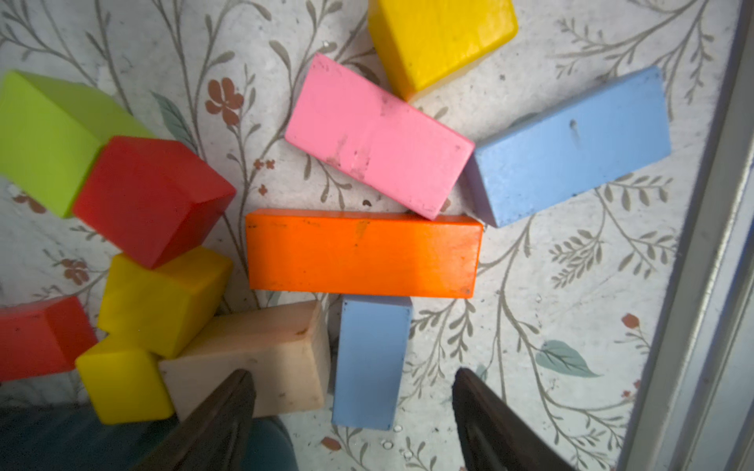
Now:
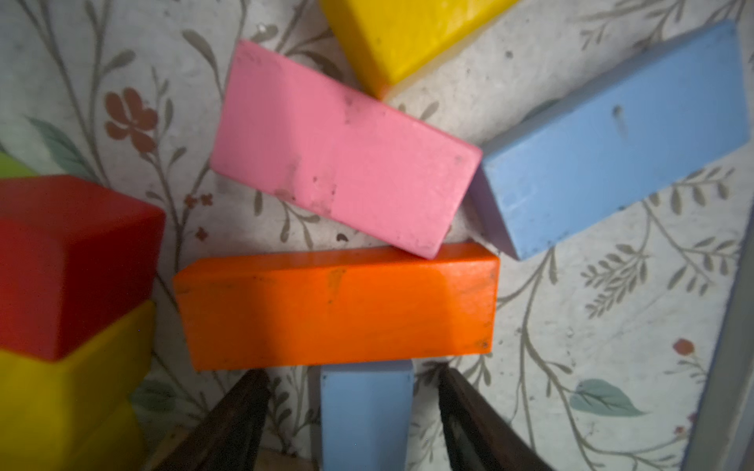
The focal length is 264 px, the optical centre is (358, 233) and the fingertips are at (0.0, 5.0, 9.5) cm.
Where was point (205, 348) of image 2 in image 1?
[261, 272]
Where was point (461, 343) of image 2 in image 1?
[449, 287]
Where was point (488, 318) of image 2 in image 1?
[471, 269]
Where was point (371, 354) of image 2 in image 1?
[381, 289]
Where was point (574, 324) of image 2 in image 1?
[542, 292]
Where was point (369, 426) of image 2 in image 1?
[374, 348]
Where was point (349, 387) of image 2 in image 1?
[363, 313]
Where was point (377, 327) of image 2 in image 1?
[388, 268]
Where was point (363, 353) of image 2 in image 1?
[376, 287]
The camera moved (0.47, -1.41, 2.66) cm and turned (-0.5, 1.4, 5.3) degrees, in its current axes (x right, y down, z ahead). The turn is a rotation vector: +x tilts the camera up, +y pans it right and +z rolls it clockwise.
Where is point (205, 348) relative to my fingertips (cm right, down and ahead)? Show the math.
Same point in image 1: (261, 272)
Lens distortion: small
Corrected for the turn = (261, 272) rotated by (0.5, -1.4, -5.3) degrees = (258, 279)
Disparity in y = 279 - 348 = -69 px
Pixels from centre = 279 - 233 = 46 px
Depth = (focal length * move down - pixels from centre * move ahead) / disparity = (264 * (-1.41) - 46 * 2.66) / (-69) = (-372.24 - 122.36) / (-69) = -494.6 / (-69) = 7.2 cm
Right of the camera ~ -4.1 cm
Down from the camera ~ 2.9 cm
Offset = (right, down, depth) - fingertips = (-4.1, 2.9, 7.2) - (0.0, 5.0, 9.5) = (-4.1, -2.1, -2.3) cm
Between the fingers? no
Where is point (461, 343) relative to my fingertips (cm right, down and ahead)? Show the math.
Same point in image 1: (449, 287)
Lens distortion: small
Corrected for the turn = (449, 287) rotated by (0.5, -1.4, -5.3) degrees = (446, 276)
Disparity in y = 276 - 343 = -67 px
Pixels from centre = 276 - 233 = 43 px
Depth = (focal length * move down - pixels from centre * move ahead) / disparity = (264 * (-1.41) - 43 * 2.66) / (-67) = (-372.24 - 114.38) / (-67) = -486.62 / (-67) = 7.3 cm
Right of the camera ~ 2.8 cm
Down from the camera ~ 2.8 cm
Offset = (right, down, depth) - fingertips = (2.8, 2.8, 7.3) - (0.0, 5.0, 9.5) = (2.8, -2.2, -2.2) cm
Between the fingers? no
